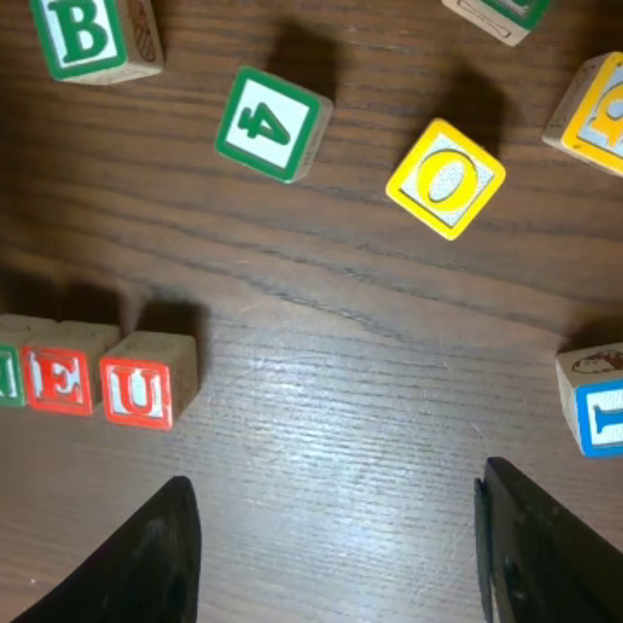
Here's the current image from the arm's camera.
Q1. To drag a selection box from the center of the green-R wooden cube @ column 277, row 113 to the center of the blue-lettered cube @ column 611, row 381 in top-origin pixel coordinates, would the y displacement be positive or negative?
(A) positive
(B) negative
A1. A

Q2. Would the claim 'the yellow block @ column 450, row 175 sits to the left of the green-R wooden cube @ column 277, row 113 from the camera's view' be accurate?
(A) yes
(B) no
A2. B

Q3. If objects in the photo were listed from top to bottom, which of the blue-lettered cube @ column 611, row 381 or the yellow block @ column 450, row 175 would come earlier?
(A) the yellow block
(B) the blue-lettered cube
A3. A

Q4. Loading items starting from the right side of the image, is the blue-lettered cube @ column 611, row 381 loaded after or before the yellow block @ column 450, row 175?
(A) before
(B) after
A4. A

Q5. Starting above the green-R wooden cube @ column 277, row 113, does the gripper need to move right in the image to reach the blue-lettered cube @ column 611, row 381?
(A) yes
(B) no
A5. A

